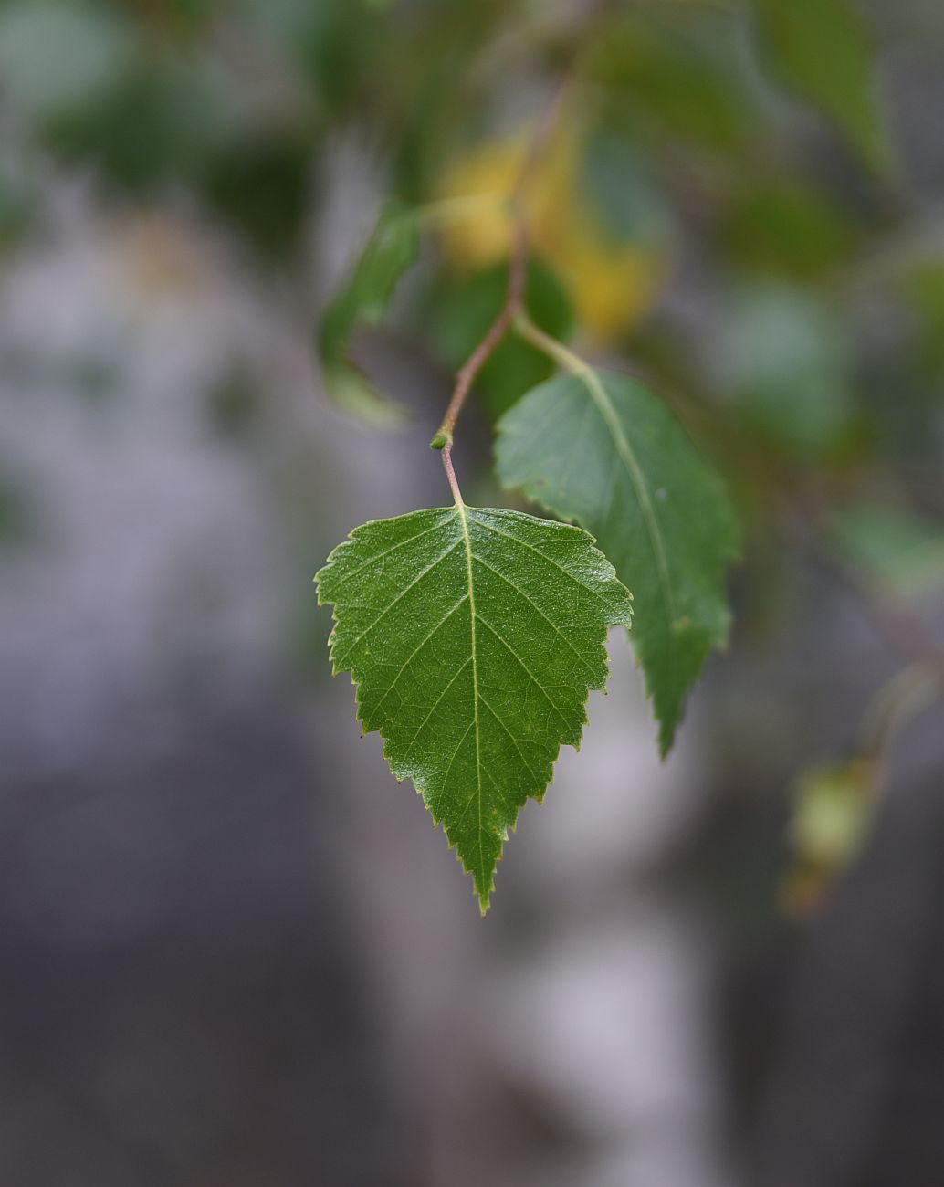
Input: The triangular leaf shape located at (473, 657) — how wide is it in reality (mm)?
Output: 34 mm
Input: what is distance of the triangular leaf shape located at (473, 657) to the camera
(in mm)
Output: 206 mm
